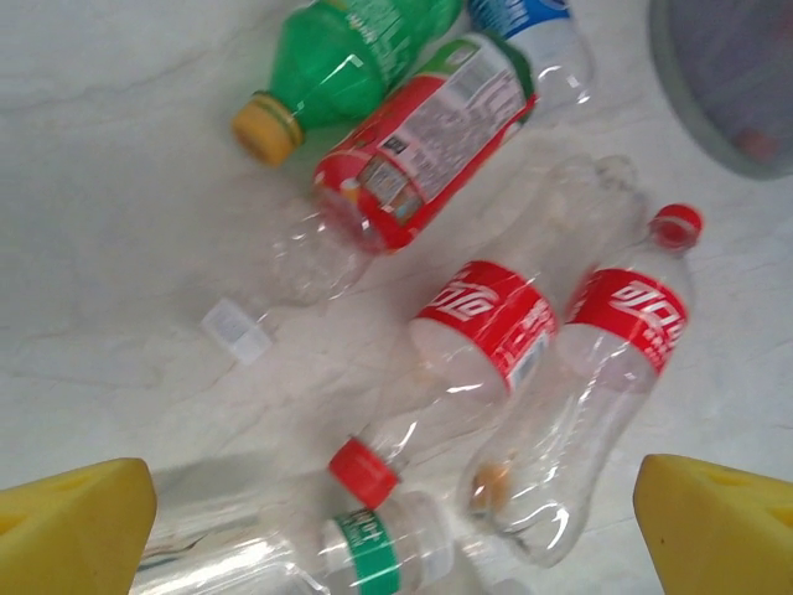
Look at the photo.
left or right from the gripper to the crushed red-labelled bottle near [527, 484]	Right.
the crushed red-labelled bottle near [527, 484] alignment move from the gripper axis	Right: 3 in, then down: 4 in.
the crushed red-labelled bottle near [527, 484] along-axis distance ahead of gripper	4 in.
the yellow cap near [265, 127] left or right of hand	Left.
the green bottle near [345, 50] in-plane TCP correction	Left: 1 in, then up: 3 in.
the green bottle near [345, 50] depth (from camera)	9 in.
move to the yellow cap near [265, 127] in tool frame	Left: 2 in, then up: 2 in, then forward: 7 in.
